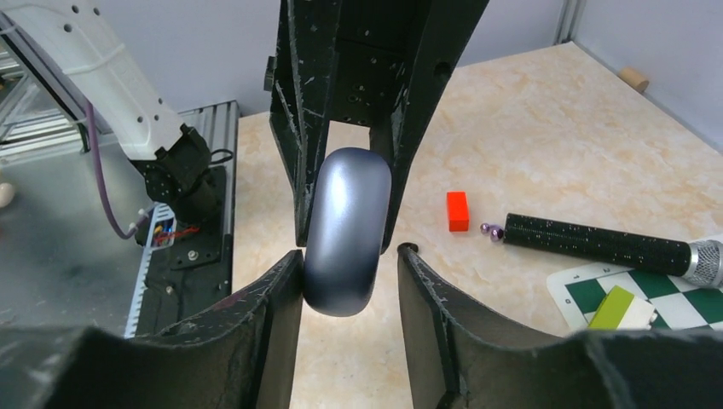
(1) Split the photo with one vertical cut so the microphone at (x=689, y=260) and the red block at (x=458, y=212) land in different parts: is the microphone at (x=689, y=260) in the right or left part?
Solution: right
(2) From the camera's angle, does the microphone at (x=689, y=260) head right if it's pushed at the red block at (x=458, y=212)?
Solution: no
